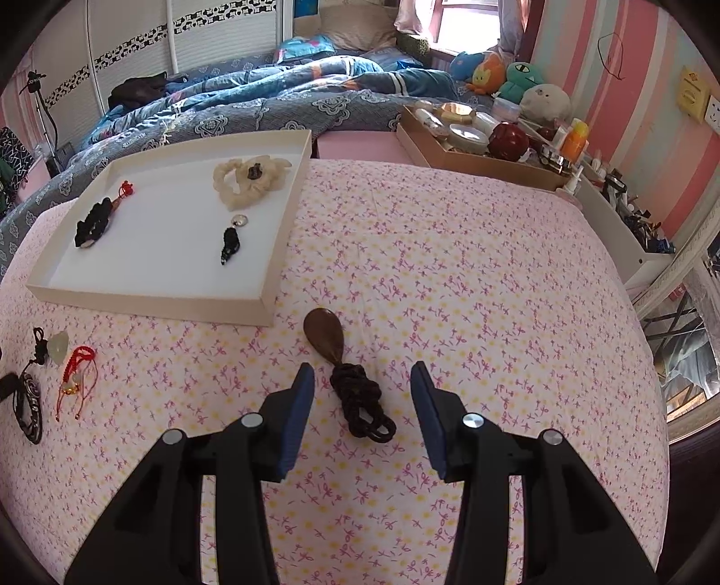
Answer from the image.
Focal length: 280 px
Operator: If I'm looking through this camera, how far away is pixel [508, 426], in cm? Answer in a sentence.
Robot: From the lens, pixel [508, 426] is about 15.1 cm away.
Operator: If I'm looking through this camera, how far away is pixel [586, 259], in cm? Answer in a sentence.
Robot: From the lens, pixel [586, 259] is about 25.0 cm away.
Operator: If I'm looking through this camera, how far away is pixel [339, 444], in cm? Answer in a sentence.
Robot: From the lens, pixel [339, 444] is about 14.1 cm away.
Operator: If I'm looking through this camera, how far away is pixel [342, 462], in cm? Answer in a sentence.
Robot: From the lens, pixel [342, 462] is about 13.5 cm away.
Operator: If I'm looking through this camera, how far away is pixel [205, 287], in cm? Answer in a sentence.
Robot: From the lens, pixel [205, 287] is about 18.8 cm away.
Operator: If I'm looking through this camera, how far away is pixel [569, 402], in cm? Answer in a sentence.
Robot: From the lens, pixel [569, 402] is about 15.9 cm away.
